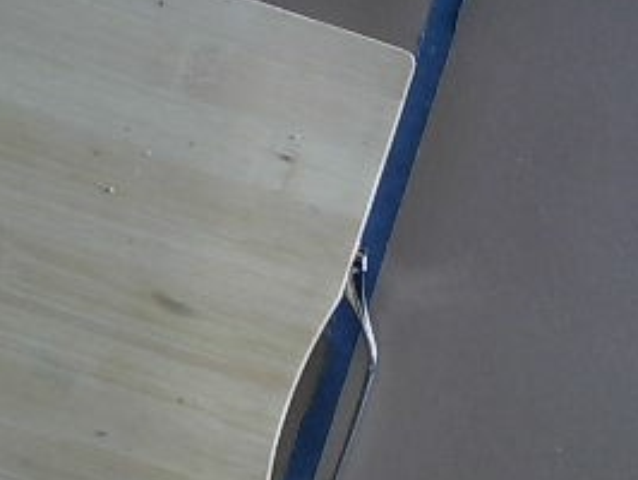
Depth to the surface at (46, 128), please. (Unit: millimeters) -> 359
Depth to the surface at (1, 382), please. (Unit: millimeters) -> 365
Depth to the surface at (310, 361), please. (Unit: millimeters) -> 371
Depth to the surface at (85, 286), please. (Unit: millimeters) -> 362
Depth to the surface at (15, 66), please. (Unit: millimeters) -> 359
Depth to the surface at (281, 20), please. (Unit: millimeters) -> 357
